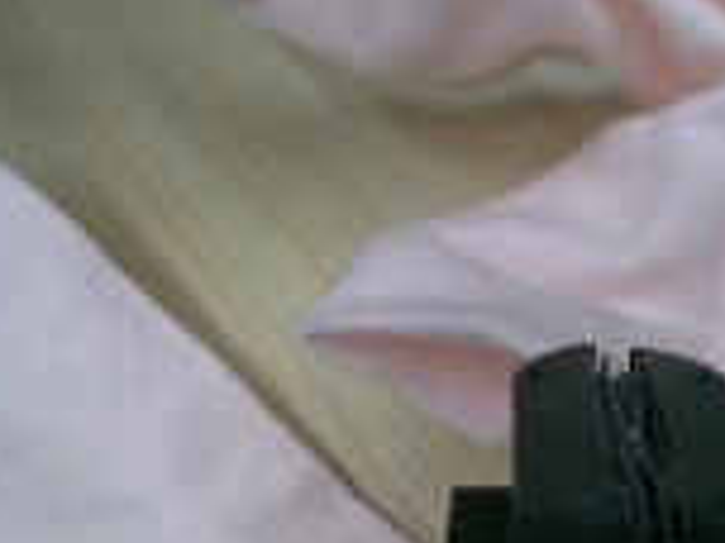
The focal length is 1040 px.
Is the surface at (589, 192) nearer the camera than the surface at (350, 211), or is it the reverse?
The surface at (589, 192) is nearer the lens.
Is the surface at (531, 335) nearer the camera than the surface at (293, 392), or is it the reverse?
The surface at (531, 335) is nearer the lens.
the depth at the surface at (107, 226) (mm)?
It's 192mm away.
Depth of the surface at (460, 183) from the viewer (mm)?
Estimated at 181mm.
